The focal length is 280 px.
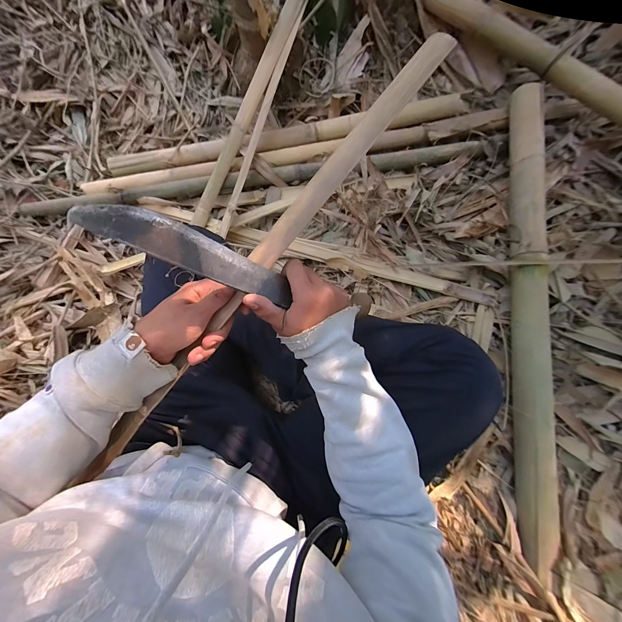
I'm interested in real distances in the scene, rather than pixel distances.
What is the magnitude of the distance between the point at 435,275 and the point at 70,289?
0.85m

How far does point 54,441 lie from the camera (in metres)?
0.27

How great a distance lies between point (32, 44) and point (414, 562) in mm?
1521

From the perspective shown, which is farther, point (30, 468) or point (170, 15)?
point (170, 15)

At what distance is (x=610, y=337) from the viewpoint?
53.5 centimetres

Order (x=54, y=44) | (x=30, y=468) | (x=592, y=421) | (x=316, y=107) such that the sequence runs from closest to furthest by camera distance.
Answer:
(x=30, y=468)
(x=592, y=421)
(x=316, y=107)
(x=54, y=44)

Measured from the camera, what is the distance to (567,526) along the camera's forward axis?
19.13 inches

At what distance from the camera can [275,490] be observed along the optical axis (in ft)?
1.26

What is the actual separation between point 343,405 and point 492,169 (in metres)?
0.73

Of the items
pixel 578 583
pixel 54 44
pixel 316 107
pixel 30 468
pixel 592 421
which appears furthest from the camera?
pixel 54 44

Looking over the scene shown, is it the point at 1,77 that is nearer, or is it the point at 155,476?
the point at 155,476

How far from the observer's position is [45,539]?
200 mm

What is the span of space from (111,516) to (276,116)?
2.941ft

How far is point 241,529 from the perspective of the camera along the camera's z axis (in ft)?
0.92

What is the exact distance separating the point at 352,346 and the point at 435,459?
0.18 m

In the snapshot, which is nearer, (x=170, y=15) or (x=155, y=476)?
(x=155, y=476)

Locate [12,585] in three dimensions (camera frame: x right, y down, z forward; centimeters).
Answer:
(-17.1, 15.8, 16.2)

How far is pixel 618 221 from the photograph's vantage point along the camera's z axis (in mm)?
658

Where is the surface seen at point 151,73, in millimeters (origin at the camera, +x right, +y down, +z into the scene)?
(-491, -730, 868)

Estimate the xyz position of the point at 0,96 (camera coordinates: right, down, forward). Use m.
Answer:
(-0.891, -0.615, 0.810)

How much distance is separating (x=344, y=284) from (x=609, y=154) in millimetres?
731

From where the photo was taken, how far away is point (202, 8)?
2.788ft

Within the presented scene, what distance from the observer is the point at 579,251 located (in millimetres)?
601
